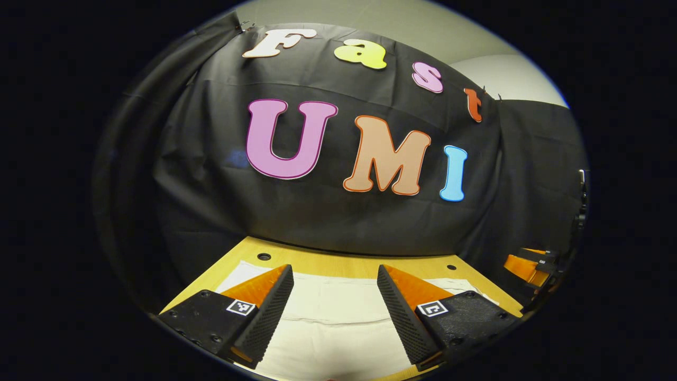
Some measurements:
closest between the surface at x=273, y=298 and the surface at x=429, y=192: The surface at x=273, y=298
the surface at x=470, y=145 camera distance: 545 millimetres
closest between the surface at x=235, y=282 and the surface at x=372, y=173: The surface at x=235, y=282
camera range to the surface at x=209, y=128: 469 millimetres
